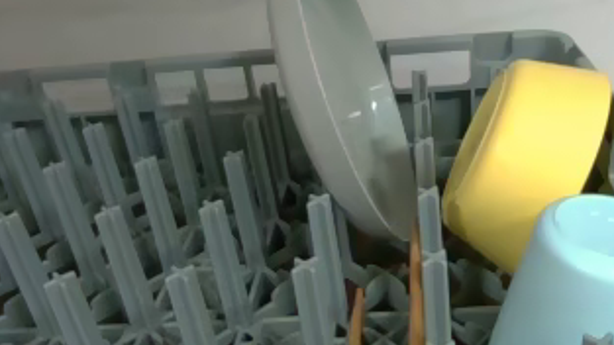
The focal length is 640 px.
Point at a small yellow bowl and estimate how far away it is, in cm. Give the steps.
Pixel: (530, 146)
Edges: (478, 250), (570, 66)
Size in the image = √((570 − 478)² + (250 − 66)²) = 206 px
Physical size ≈ 10.2 cm
Distance from the camera = focal length × physical size ÷ size in the image = 640 × 10.2 ÷ 206 = 31.7 cm
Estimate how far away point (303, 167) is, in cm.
48.9
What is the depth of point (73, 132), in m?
0.516
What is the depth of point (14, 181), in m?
0.491
